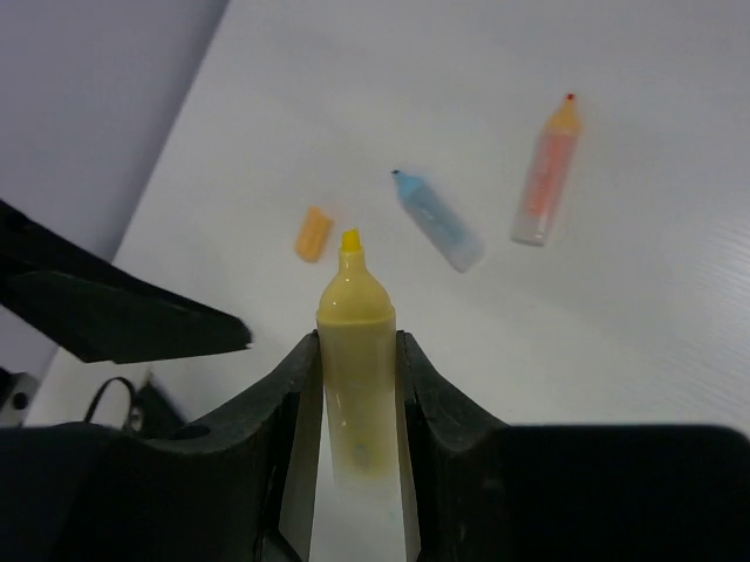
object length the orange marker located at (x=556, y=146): 0.107m
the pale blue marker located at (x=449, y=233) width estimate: 0.025m
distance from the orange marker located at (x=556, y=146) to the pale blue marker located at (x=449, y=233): 0.090m
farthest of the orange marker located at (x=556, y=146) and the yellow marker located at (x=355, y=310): the orange marker
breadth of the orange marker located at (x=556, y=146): 0.024m
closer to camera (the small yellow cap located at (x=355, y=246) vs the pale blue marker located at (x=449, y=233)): the small yellow cap
